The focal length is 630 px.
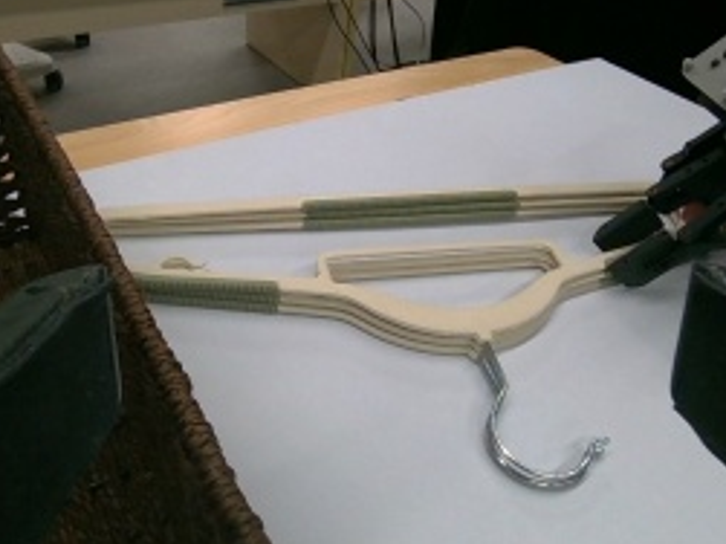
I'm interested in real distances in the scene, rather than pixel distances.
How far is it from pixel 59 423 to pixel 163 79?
200.7cm

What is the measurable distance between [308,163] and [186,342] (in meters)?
0.195

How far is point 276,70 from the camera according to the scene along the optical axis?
203.2 cm

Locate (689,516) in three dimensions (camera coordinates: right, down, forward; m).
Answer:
(0.141, 0.106, 0.281)

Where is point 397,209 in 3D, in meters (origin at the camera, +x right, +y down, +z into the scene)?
(0.022, -0.041, 0.416)

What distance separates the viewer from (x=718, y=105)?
346 millimetres

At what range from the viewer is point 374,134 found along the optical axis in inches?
20.23

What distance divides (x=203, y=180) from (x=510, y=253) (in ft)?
0.700

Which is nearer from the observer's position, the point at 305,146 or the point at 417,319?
the point at 417,319

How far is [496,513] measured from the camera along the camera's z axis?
0.270 metres

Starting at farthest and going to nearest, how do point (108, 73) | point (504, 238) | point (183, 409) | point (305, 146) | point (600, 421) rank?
point (108, 73)
point (305, 146)
point (504, 238)
point (600, 421)
point (183, 409)

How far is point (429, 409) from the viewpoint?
12.09 inches

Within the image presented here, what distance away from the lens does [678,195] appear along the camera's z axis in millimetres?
394

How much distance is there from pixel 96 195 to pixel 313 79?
1.606 m

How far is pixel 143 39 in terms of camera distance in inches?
83.61

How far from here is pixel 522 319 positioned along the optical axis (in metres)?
0.351

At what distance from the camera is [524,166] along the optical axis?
1.648 feet

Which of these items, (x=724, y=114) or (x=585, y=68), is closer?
(x=724, y=114)

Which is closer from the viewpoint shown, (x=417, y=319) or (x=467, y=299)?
(x=417, y=319)

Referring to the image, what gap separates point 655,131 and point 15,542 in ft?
2.013

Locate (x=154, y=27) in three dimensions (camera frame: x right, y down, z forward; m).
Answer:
(-0.756, -0.887, 2.209)

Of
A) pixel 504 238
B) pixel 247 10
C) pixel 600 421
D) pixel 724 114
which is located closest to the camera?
pixel 600 421

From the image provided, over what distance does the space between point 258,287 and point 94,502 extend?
13.6cm
